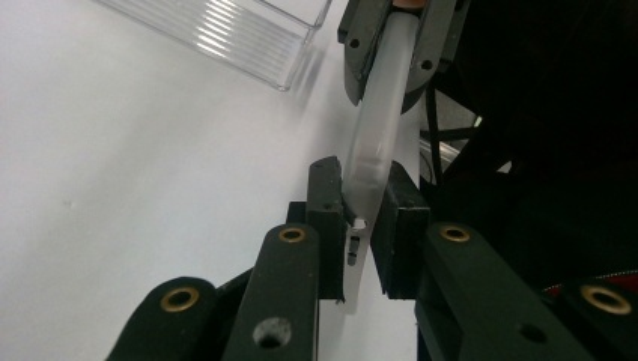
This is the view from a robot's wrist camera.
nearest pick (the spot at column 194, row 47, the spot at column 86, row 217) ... the spot at column 86, row 217
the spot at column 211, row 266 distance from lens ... 20 cm
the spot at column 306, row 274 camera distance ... 6 cm
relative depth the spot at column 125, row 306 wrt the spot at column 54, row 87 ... -4 cm
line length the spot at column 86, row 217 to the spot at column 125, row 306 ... 6 cm
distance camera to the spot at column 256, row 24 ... 33 cm
